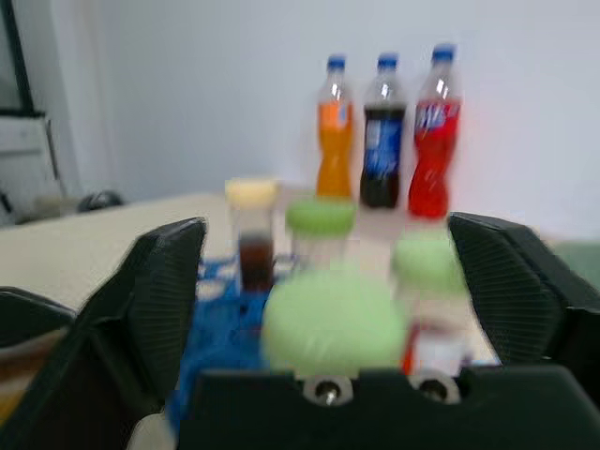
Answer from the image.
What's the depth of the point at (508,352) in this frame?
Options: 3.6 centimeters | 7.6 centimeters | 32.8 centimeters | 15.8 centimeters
7.6 centimeters
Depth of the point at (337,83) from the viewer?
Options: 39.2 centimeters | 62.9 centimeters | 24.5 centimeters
62.9 centimeters
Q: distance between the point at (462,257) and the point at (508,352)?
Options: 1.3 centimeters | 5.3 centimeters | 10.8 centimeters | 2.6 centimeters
2.6 centimeters
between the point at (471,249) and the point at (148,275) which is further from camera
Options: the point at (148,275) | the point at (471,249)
the point at (471,249)
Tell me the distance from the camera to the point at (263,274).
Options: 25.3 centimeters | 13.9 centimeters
25.3 centimeters
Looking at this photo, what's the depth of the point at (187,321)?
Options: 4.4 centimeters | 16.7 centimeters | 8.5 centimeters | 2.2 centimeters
8.5 centimeters
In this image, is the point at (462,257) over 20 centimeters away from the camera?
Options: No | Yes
No
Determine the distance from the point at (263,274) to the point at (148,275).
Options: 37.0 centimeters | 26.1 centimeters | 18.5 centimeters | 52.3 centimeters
18.5 centimeters
